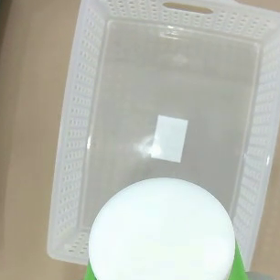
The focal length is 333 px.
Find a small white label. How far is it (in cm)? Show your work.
Location: (169, 136)
Edges: (163, 159), (171, 117)
Size in pixels = sqrt((171 - 163)**2 + (159 - 117)**2) = 43 px
Real size ~ 5.0 cm
Distance = focal length * real size / size in pixels = 333 * 5.0 / 43 = 38.7 cm
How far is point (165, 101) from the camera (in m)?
0.381
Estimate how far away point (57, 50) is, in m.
0.375
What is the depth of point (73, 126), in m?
0.339
